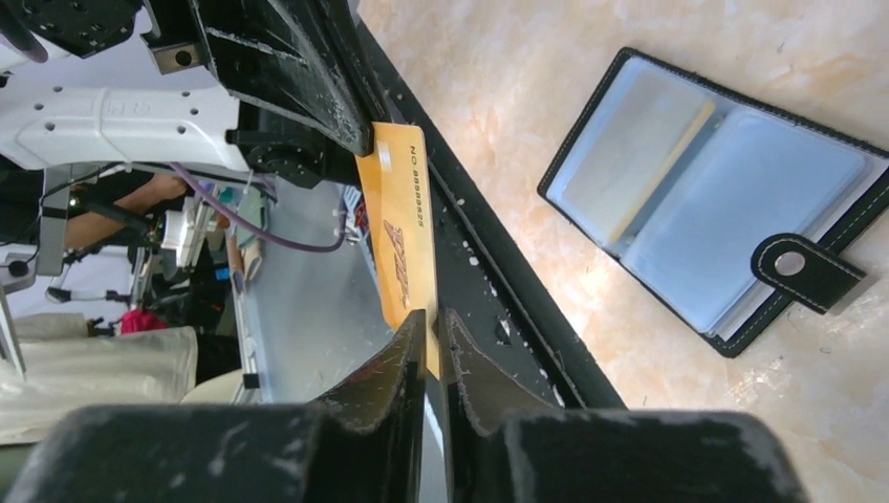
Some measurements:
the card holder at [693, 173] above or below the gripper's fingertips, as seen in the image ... above
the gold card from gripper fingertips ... 4.9 cm
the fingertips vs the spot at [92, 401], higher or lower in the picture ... higher
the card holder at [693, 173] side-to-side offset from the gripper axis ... 12.9 cm to the right
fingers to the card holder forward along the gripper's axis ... 9.6 cm
